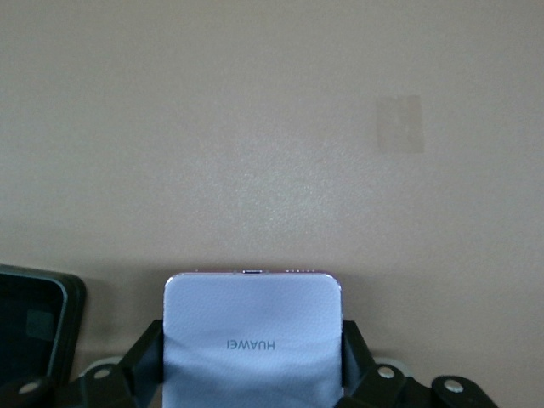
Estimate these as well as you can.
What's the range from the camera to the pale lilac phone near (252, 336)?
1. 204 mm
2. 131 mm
2. 131 mm

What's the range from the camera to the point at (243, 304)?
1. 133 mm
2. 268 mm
1. 133 mm

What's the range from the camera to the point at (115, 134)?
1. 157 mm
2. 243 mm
1. 157 mm

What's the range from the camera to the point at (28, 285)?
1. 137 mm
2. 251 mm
1. 137 mm

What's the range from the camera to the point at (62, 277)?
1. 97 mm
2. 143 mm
2. 143 mm

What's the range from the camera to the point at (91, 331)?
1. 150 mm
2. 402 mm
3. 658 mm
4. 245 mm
1. 150 mm

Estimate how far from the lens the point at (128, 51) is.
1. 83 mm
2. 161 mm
2. 161 mm

